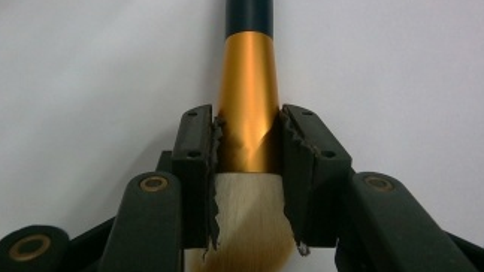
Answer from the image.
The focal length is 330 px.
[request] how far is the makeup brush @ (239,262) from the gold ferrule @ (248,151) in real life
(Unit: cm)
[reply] The distance is about 3 centimetres.
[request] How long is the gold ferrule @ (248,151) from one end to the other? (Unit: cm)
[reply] Around 4 centimetres long.
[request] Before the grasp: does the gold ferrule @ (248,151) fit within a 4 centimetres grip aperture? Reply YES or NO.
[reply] YES
